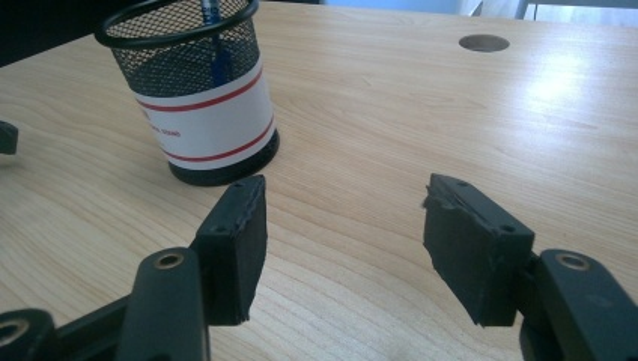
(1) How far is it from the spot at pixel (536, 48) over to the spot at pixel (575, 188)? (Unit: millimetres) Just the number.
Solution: 205
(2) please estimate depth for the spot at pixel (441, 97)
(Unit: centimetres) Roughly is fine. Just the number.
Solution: 28
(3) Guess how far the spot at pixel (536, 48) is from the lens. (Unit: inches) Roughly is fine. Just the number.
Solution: 13
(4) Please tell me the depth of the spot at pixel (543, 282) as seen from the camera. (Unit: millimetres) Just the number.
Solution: 62
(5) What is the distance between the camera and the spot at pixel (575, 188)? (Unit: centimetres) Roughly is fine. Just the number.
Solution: 19
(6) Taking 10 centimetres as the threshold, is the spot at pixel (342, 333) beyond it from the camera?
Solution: yes
